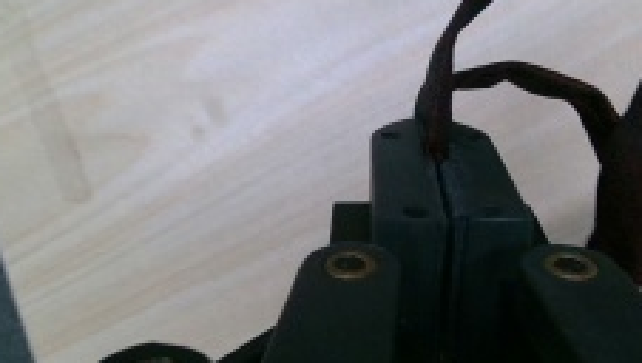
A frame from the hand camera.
Not the pixel distance, the real one: how far is the surface at <61, 131> from the surface at <603, 24>? 6.8 inches
How far is the surface at <1, 103> from me, looking through this camera? 8.5 inches
What depth does the camera see the surface at <603, 24> at? 6.6 inches
